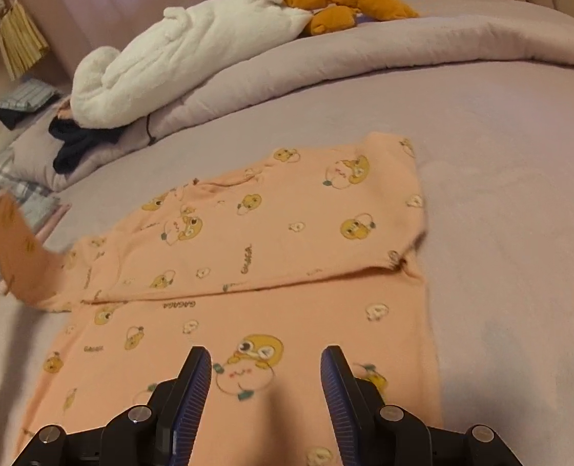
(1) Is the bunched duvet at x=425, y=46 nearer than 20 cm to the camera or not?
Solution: no
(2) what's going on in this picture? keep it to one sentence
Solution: a peach garment printed with cartoon ducks lies partly folded on a pale bed, with two black gripper fingers in front and some soft things piled at the back.
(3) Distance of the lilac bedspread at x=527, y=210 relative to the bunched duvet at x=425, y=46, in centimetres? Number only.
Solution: 37.4
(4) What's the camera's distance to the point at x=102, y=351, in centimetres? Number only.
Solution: 21.6
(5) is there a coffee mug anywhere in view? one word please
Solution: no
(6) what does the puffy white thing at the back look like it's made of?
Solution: soft, fluffy fabric
